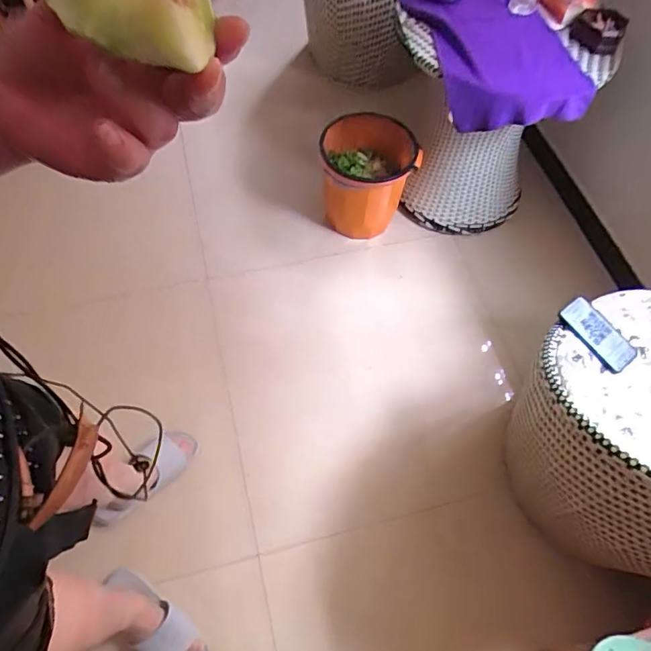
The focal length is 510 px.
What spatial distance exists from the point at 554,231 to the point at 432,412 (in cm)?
66.5

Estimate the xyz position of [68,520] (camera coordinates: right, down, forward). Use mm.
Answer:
(-213, 162, 425)

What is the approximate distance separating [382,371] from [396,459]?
0.280 m

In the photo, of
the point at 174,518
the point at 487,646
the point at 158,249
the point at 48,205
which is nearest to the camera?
the point at 487,646

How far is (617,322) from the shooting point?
1.075 m

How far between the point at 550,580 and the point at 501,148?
1.122 meters

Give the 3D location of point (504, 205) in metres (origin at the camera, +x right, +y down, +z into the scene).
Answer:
(0.566, -0.381, 1.620)

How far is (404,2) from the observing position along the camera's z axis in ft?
4.110

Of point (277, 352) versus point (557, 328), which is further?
point (277, 352)

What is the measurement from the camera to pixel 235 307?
5.500 feet

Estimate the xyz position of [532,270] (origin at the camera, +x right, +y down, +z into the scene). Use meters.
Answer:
(0.634, -0.170, 1.568)

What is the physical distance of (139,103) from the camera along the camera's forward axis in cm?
23.5

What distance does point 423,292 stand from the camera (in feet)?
5.418

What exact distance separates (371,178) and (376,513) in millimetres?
886

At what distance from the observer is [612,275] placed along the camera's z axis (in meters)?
1.503

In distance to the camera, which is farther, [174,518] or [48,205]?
[48,205]

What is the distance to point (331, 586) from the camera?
4.053 feet

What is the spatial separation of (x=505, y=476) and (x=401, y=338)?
52.1 centimetres

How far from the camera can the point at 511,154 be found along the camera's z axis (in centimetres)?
147.2

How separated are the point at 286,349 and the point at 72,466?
1220mm

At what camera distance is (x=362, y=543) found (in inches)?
49.72

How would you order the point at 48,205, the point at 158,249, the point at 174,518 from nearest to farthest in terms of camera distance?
the point at 174,518 < the point at 48,205 < the point at 158,249

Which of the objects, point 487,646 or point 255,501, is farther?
point 255,501
